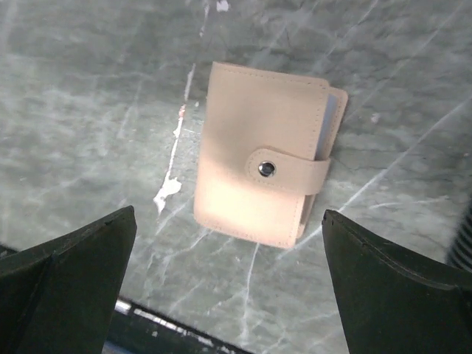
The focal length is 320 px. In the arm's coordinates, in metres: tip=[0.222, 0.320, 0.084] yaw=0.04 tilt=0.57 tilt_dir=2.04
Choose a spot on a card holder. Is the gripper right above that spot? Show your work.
Card holder: at (262, 153)
Where the gripper would land: (249, 181)
Error right in the picture ≈ 0.008 m
Error up in the picture ≈ 0.019 m
Picture right, in the arm's axes = (cos(yaw), sin(yaw)) = (cos(0.04), sin(0.04)) = (0.999, 0.040)
Picture up, in the arm's axes = (-sin(yaw), cos(yaw)) = (-0.040, 0.999)
Move = error right × picture right + error up × picture up = 0.008 × (0.999, 0.040) + 0.019 × (-0.040, 0.999) = (0.007, 0.019) m
Goal = tip + move = (0.222, 0.320) + (0.007, 0.019) = (0.229, 0.339) m
Distance to move = √(0.007² + 0.019²) = 0.02025 m
Lined up (within 0.02 m)? 0.02025 ≥ 0.02, so no
